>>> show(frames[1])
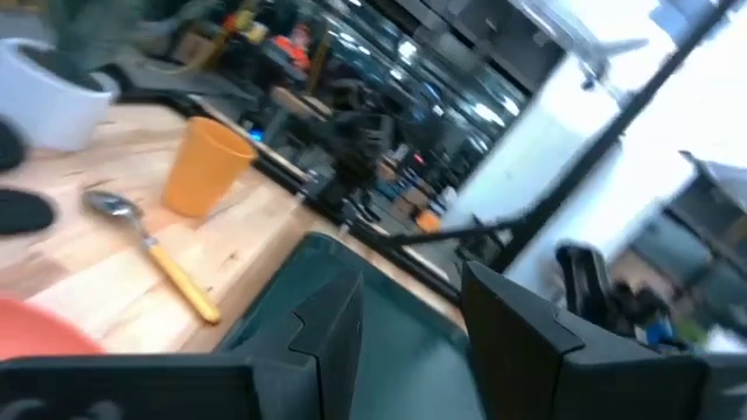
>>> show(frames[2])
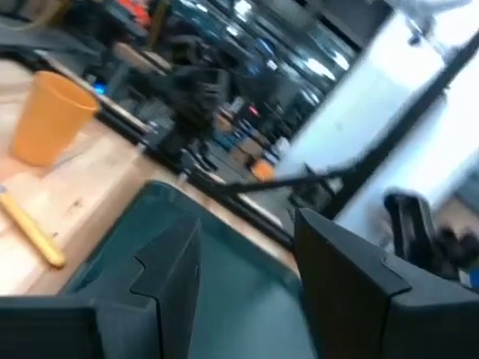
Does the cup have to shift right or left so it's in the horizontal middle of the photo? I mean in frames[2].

Right

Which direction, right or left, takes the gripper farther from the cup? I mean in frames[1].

Right

